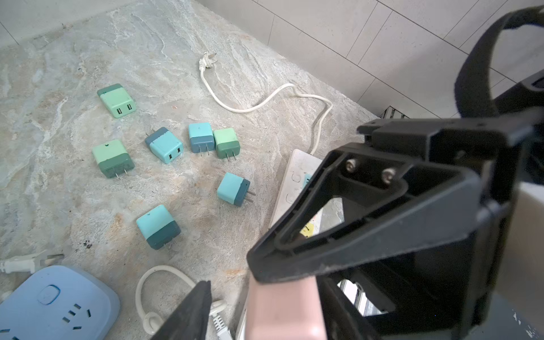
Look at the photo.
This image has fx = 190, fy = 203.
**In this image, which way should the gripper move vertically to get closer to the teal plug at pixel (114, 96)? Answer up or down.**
up

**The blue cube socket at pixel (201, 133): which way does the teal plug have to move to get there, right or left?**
right

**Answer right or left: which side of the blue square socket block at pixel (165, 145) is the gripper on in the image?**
right

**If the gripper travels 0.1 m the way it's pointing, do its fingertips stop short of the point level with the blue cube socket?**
yes

